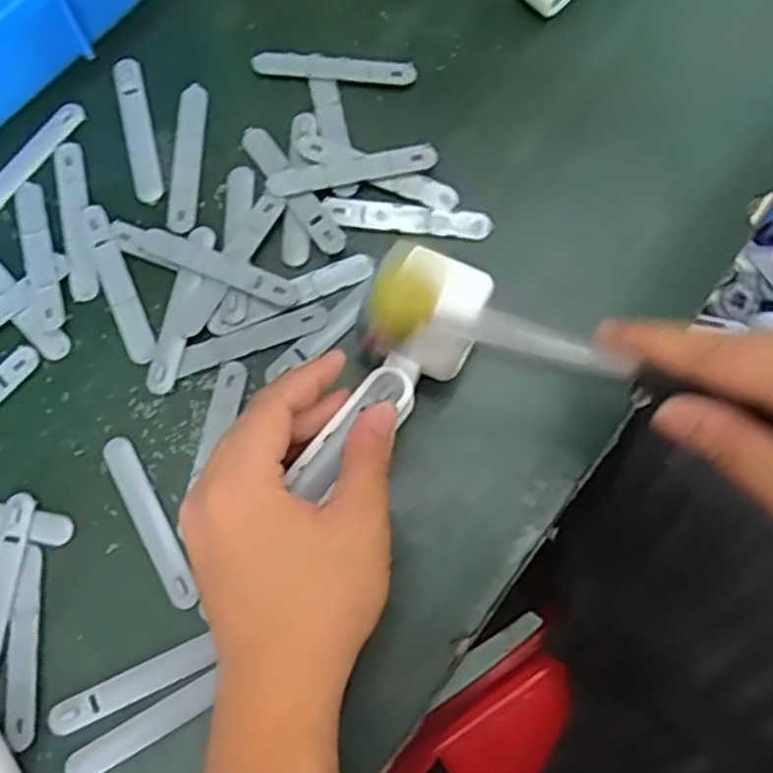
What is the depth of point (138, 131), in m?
0.45
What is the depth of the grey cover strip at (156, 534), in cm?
40.0
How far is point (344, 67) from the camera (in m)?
0.46
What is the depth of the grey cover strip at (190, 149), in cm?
44.9
